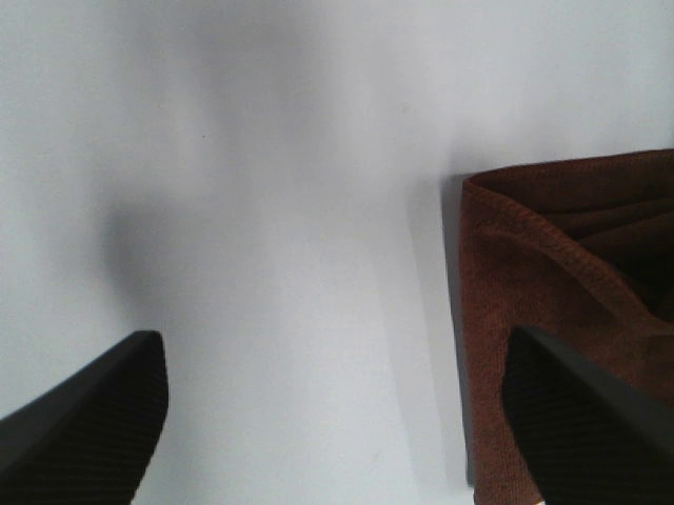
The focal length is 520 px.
The towel at (x=567, y=244) right of the gripper? Return a boolean.
=> True
Given the gripper's current pointing direction, how far ahead of the fingertips is the towel at (x=567, y=244)? Roughly is fine.
=> 10 centimeters.
